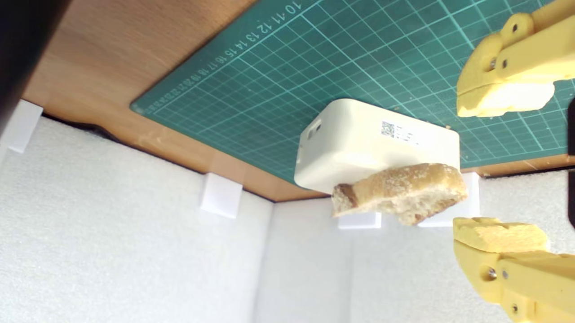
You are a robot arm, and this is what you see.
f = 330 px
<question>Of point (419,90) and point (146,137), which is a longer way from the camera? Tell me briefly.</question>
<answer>Looks like point (146,137).</answer>
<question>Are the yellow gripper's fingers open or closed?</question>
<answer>The yellow fingers are open, with a gap between them.</answer>
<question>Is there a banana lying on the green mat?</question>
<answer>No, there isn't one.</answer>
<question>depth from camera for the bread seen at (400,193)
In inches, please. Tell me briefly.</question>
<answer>10.9 inches, roughly.</answer>
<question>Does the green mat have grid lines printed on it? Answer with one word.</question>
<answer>Yes</answer>
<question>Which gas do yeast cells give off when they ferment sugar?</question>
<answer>Carbon dioxide</answer>
